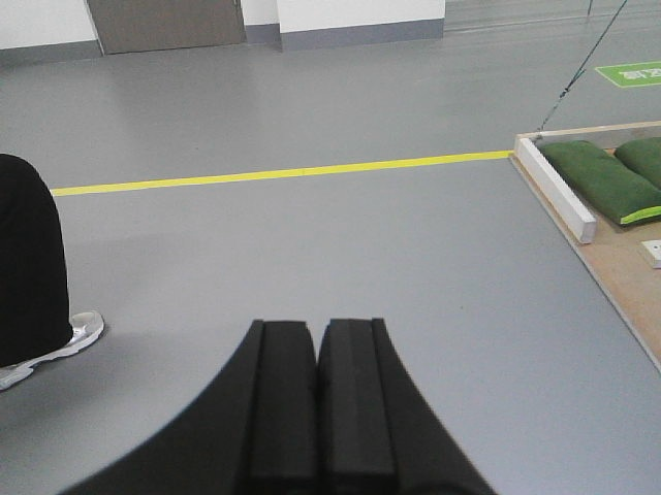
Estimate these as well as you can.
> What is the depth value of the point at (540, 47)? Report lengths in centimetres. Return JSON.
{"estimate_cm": 273.2}
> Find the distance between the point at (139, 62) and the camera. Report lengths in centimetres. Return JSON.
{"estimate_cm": 312.9}
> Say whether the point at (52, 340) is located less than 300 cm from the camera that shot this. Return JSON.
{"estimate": true}
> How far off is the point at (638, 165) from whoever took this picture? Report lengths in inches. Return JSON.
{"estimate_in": 63.7}
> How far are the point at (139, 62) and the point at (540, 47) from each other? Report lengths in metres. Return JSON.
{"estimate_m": 2.297}
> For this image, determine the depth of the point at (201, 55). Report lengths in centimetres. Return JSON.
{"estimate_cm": 313.4}
